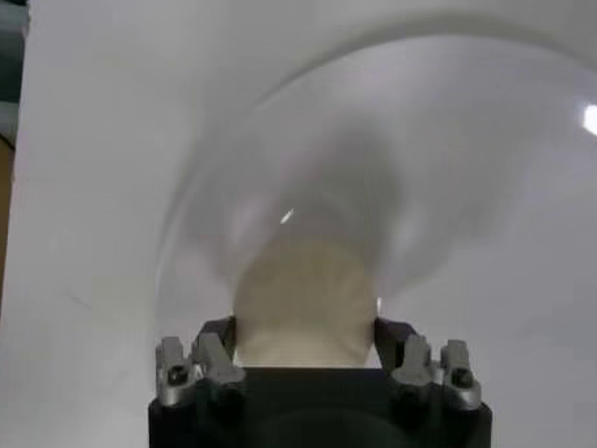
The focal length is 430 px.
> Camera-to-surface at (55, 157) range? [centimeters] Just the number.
25.3
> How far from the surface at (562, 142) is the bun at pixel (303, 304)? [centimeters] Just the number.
16.7
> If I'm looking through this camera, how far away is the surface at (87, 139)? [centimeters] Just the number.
25.2
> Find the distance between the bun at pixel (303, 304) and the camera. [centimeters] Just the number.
22.4
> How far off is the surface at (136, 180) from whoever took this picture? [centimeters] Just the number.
25.4
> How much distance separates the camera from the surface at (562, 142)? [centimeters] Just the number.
23.8
